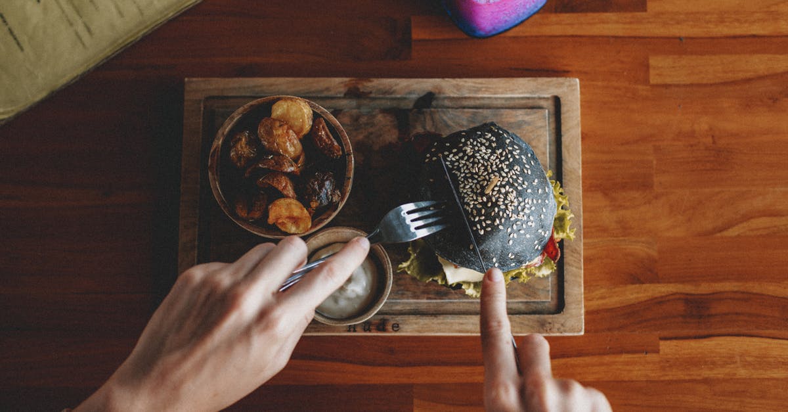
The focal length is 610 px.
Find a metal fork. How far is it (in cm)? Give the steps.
Pixel: (394, 230)
Edges: (279, 289), (444, 205)
Span in the image = √((444 − 279)² + (289 − 205)²) = 185 px
True span ≈ 12.9 cm
Depth = focal length × true span / span in the image = 610 × 12.9 / 185 = 42.5 cm
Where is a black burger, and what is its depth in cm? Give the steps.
Pixel: (490, 211)
Edges: (477, 294), (496, 125)
Span in the image = √((496 − 477)² + (294 − 125)²) = 170 px
True span ≈ 12.1 cm
Depth = focal length × true span / span in the image = 610 × 12.1 / 170 = 43.4 cm
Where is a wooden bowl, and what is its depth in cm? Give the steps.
Pixel: (233, 177)
Edges: (208, 157), (353, 171)
Span in the image = √((353 − 208)² + (171 − 157)²) = 146 px
True span ≈ 10.5 cm
Depth = focal length × true span / span in the image = 610 × 10.5 / 146 = 43.9 cm
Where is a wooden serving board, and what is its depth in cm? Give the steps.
Pixel: (393, 183)
Edges: (184, 144), (582, 217)
Span in the image = √((582 − 184)² + (217 − 144)²) = 405 px
True span ≈ 32.4 cm
Depth = focal length × true span / span in the image = 610 × 32.4 / 405 = 48.8 cm
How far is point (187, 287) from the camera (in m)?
0.34
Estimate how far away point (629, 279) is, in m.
0.51
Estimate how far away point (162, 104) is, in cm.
51.3
